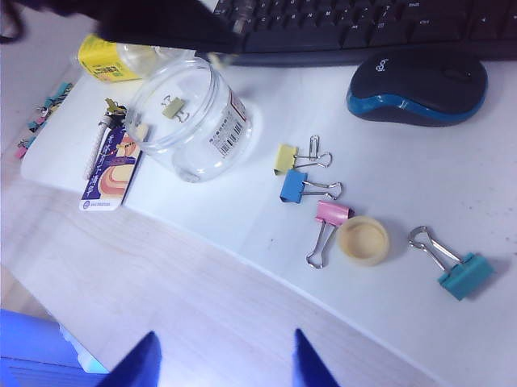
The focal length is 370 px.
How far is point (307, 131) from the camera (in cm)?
32.5
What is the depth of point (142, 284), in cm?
41.2
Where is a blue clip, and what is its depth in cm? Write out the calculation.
Pixel: (295, 181)
Endpoints: (284, 184), (336, 199)
Size in the image = sqrt((336 - 284)^2 + (199 - 184)^2) = 54 px
True size ≈ 4.3 cm
Depth = focal length * true size / size in the image = 370 * 4.3 / 54 = 29.5 cm
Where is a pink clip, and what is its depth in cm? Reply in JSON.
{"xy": [333, 214], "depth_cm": 26.4}
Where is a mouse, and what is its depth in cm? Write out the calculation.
Pixel: (417, 86)
Endpoints: (413, 124), (421, 49)
Size in the image = sqrt((421 - 413)^2 + (124 - 49)^2) = 75 px
True size ≈ 5.4 cm
Depth = focal length * true size / size in the image = 370 * 5.4 / 75 = 26.6 cm
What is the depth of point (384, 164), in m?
0.274
